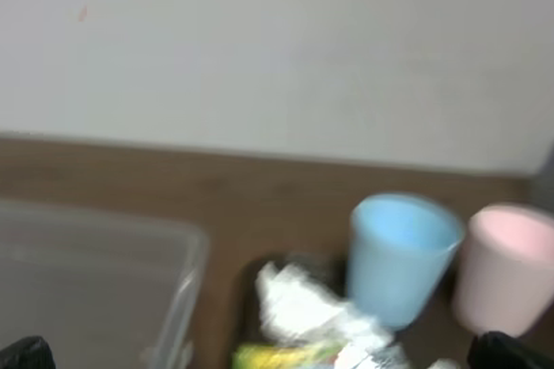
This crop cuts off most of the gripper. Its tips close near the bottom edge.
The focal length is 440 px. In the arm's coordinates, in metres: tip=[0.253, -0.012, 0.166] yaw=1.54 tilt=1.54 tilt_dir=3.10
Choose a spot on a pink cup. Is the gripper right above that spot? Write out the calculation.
Pink cup: pixel (537, 263)
Spot straight below the gripper: below the picture
Gap right in the picture ~ 0.195 m
Gap up in the picture ~ 0.170 m
Picture right, in the arm's axes = (cos(yaw), sin(yaw)) = (cos(1.54), sin(1.54)) = (0.031, 1.000)
Picture up, in the arm's axes = (-sin(yaw), cos(yaw)) = (-1.000, 0.031)
Move = gap right * picture right + gap up * picture up = 0.195 * (0.031, 1.000) + 0.170 * (-1.000, 0.031) = (-0.164, 0.200) m
Target = tip + move = (0.253, -0.012) + (-0.164, 0.200) = (0.089, 0.188) m
Distance to move = sqrt((-0.164)**2 + 0.200**2) = 0.259 m
Lined up (within 0.02 m)? 0.259 >= 0.02, so no
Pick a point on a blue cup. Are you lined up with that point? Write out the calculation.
Blue cup: pixel (406, 236)
Spot straight below the gripper: below the picture
Gap right in the picture ~ 0.129 m
Gap up in the picture ~ 0.232 m
Picture right, in the arm's axes = (cos(yaw), sin(yaw)) = (cos(1.54), sin(1.54)) = (0.031, 1.000)
Picture up, in the arm's axes = (-sin(yaw), cos(yaw)) = (-1.000, 0.031)
Move = gap right * picture right + gap up * picture up = 0.129 * (0.031, 1.000) + 0.232 * (-1.000, 0.031) = (-0.228, 0.136) m
Target = tip + move = (0.253, -0.012) + (-0.228, 0.136) = (0.025, 0.124) m
Distance to move = sqrt((-0.228)**2 + 0.136**2) = 0.265 m
Lined up (within 0.02 m)? 0.265 >= 0.02, so no
